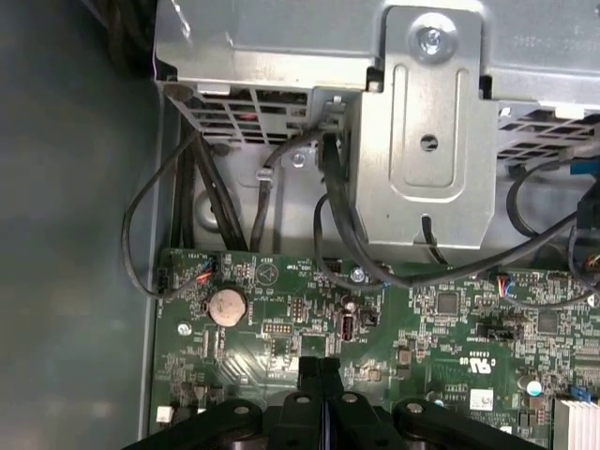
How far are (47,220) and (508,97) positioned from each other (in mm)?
162

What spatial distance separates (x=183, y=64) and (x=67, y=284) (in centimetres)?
8.7

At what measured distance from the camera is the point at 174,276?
20.7cm

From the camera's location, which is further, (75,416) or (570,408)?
(570,408)

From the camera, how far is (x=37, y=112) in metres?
0.11

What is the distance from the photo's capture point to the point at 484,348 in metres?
0.21

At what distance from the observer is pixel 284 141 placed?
0.677 ft

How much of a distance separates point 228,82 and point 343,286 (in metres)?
0.12

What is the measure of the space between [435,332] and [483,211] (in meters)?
0.10

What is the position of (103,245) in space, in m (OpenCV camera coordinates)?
(-0.079, 0.007, 0.151)

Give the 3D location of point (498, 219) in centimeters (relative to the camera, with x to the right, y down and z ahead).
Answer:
(12.1, -0.6, 22.4)

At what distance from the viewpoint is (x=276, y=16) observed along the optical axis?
12.9 centimetres

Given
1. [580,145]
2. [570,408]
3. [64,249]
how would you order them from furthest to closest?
[570,408] → [580,145] → [64,249]

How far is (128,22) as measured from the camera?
5.10 inches

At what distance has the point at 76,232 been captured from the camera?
0.13m

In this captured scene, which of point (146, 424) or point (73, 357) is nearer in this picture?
point (73, 357)

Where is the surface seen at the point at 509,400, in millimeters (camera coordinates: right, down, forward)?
(119, 97, 207)

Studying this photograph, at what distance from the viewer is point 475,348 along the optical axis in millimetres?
208

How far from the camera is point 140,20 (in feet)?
0.43

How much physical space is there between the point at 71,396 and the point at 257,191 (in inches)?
5.41

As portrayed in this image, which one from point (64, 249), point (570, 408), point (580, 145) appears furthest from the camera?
point (570, 408)

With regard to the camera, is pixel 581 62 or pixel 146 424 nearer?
pixel 581 62

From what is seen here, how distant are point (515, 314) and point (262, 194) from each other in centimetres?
16.1
